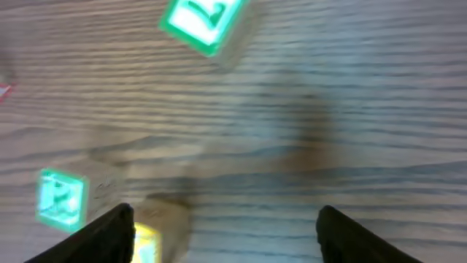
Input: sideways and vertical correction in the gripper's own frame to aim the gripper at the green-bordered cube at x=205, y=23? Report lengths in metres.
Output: 0.011 m to the left, 0.071 m up.
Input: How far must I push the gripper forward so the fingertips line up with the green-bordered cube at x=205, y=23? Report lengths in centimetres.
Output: Approximately 3.2 cm.
